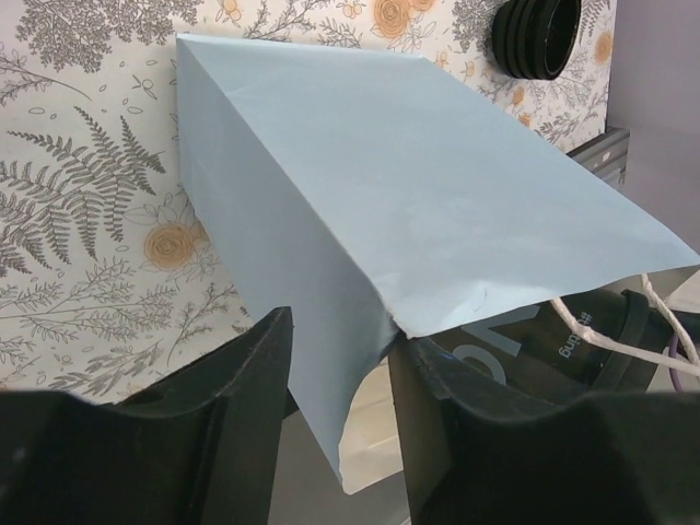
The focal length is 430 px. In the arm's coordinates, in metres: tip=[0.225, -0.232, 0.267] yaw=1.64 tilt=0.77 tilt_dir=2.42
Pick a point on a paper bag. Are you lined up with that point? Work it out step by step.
Paper bag: at (368, 197)
Where the gripper would land if lowered straight down: (337, 318)
Gap right in the picture ≈ 0.033 m
Gap up in the picture ≈ 0.034 m
Picture right, in the arm's axes = (cos(yaw), sin(yaw)) = (cos(1.64), sin(1.64)) = (-0.069, 0.998)
Picture up, in the arm's axes = (-sin(yaw), cos(yaw)) = (-0.998, -0.069)
Move = gap right * picture right + gap up * picture up = 0.033 * (-0.069, 0.998) + 0.034 * (-0.998, -0.069) = (-0.036, 0.031) m
New position = tip + move = (0.225, -0.232) + (-0.036, 0.031) = (0.189, -0.201) m
Distance to move = sqrt((-0.036)^2 + 0.031^2) = 0.048 m
Lined up (within 0.02 m)? 0.048 >= 0.02, so no
